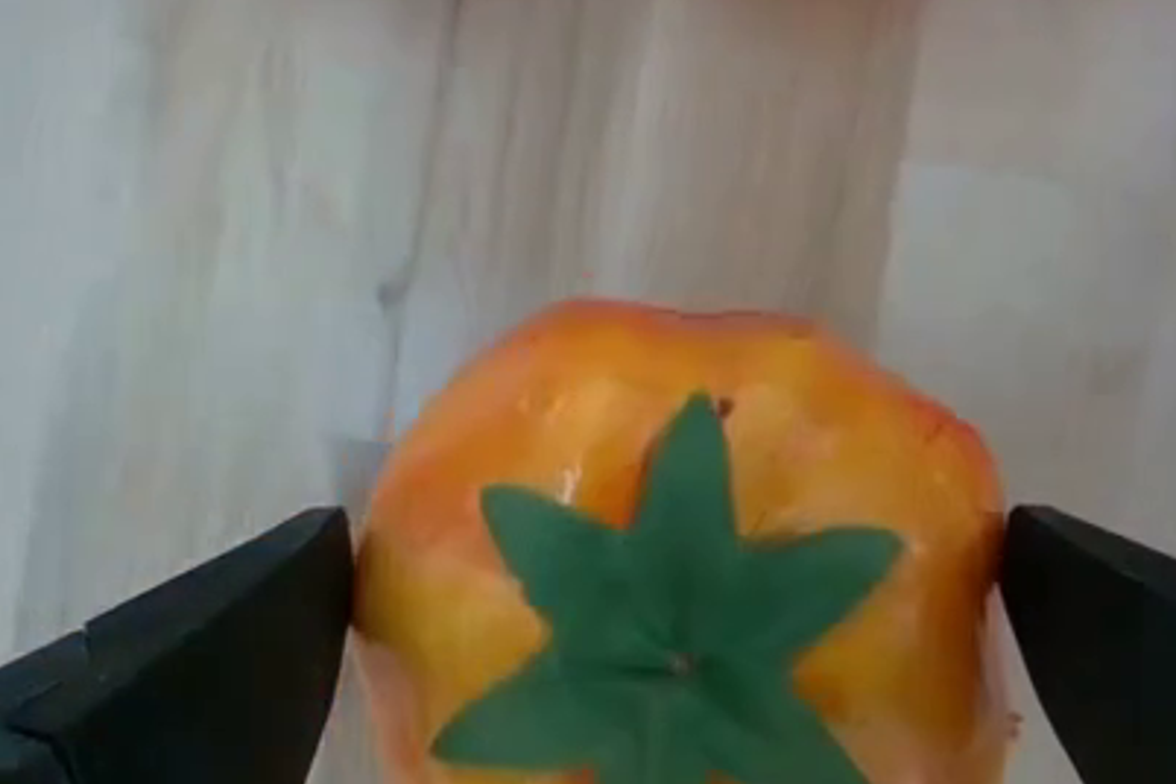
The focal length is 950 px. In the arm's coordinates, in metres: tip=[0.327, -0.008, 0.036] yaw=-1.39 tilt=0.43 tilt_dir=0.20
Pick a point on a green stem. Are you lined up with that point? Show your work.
Green stem: at (677, 469)
Where the gripper would land: (678, 557)
Offset right in the image ≈ -0.001 m
Offset up in the image ≈ 0.009 m
Image right, in the arm's axes = (cos(yaw), sin(yaw)) = (cos(-1.39), sin(-1.39)) = (0.180, -0.984)
Image up, in the arm's axes = (-sin(yaw), cos(yaw)) = (0.984, 0.180)
Move = offset right · image right + offset up · image up = -0.001 · (0.180, -0.984) + 0.009 · (0.984, 0.180) = (0.009, 0.003) m
New position = tip + move = (0.327, -0.008) + (0.009, 0.003) = (0.336, -0.005) m
Length of the move = √(0.009² + 0.003²) = 0.009 m
Lined up (within 0.02 m)? 0.009 < 0.02, so yes
